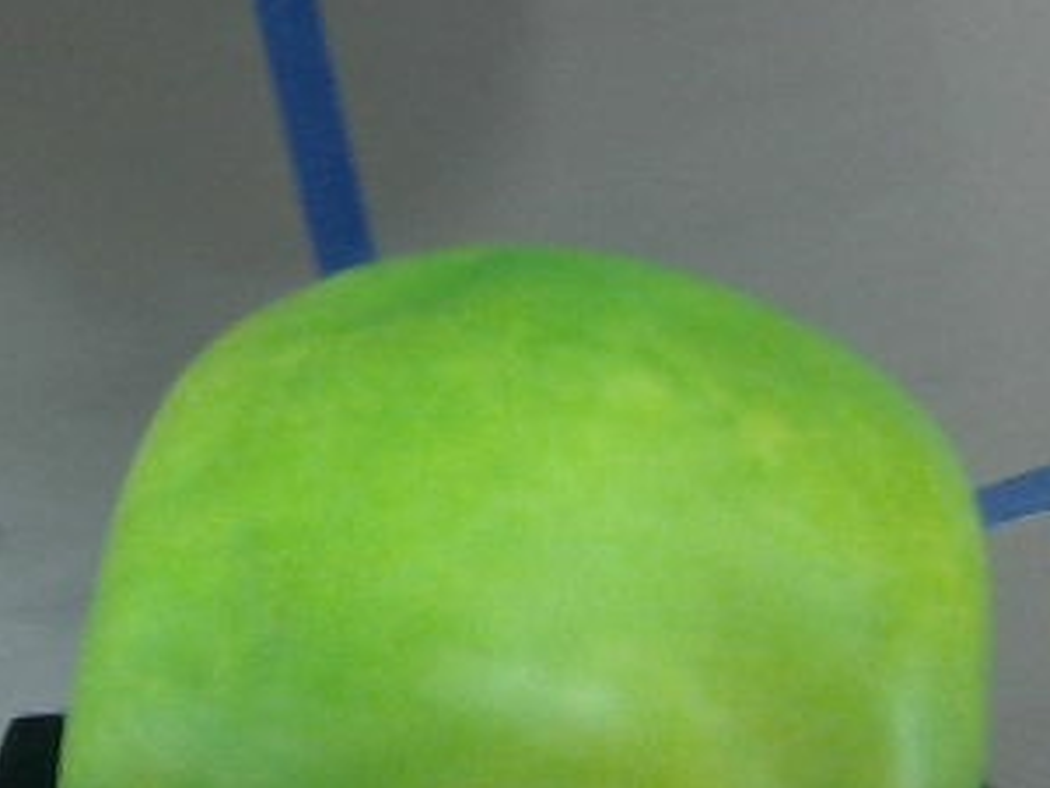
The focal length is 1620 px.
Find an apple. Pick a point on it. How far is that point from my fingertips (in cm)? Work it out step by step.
Where the fingertips would meet: at (461, 774), depth ≈ 16.0 cm
Apple: at (530, 674), depth ≈ 14.8 cm
Forward = object depth − fingertip depth = 14.8 − 16.0 = -1.2 cm
Right of the fingertips ≈ 0.5 cm
Down from the fingertips ≈ -1.4 cm
Straight-line distance = √(forward² + right² + down²) = √((-1.2)² + 0.5² + (-1.4)²) = 1.9 cm
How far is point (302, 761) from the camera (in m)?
0.144
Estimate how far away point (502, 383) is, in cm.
16.4
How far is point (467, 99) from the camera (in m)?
0.269
